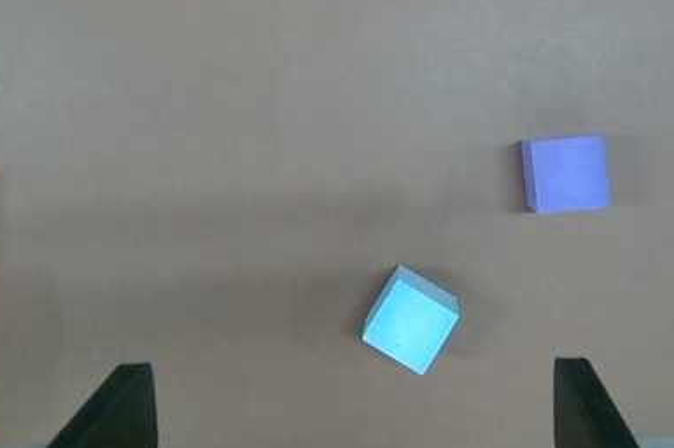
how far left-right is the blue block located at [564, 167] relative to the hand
0.149 m right.
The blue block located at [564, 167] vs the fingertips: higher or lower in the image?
Higher.
